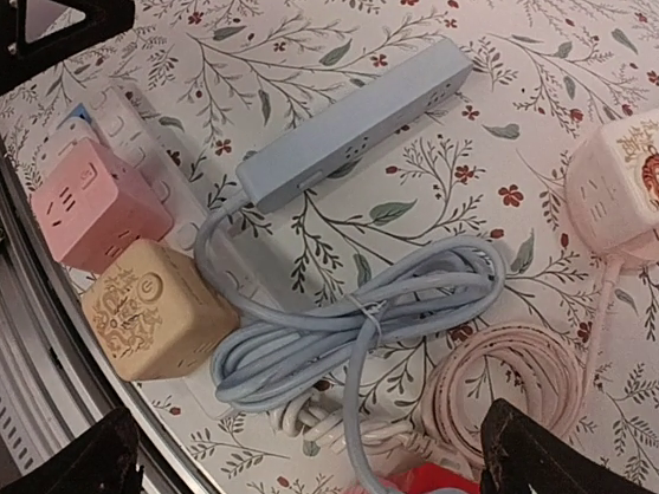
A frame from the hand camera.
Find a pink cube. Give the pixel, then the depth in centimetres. [95, 203], 20.2 centimeters
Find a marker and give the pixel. I can't tell, because I don't see any marker.
